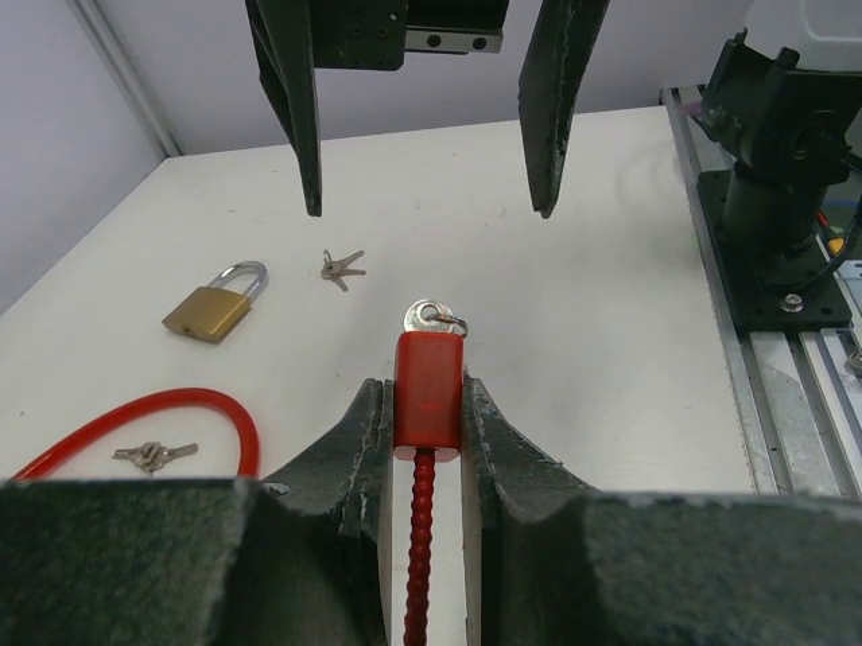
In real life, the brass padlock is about 100 mm long.
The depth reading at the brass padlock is 466 mm.
